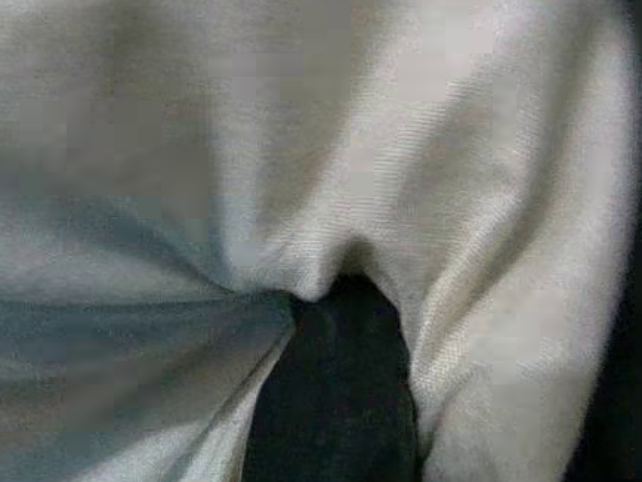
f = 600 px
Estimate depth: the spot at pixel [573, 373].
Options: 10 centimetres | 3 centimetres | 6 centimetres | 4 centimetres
6 centimetres

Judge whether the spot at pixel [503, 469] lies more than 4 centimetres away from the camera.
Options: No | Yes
Yes

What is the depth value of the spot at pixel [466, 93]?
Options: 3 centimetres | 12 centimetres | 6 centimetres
6 centimetres

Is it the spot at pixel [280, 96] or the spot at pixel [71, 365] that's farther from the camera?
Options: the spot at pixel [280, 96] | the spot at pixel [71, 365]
the spot at pixel [71, 365]

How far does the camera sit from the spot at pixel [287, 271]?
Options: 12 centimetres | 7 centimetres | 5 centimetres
7 centimetres

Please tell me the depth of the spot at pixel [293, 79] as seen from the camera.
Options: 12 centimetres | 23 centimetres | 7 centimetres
7 centimetres

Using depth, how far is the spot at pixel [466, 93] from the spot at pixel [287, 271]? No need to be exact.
3 centimetres

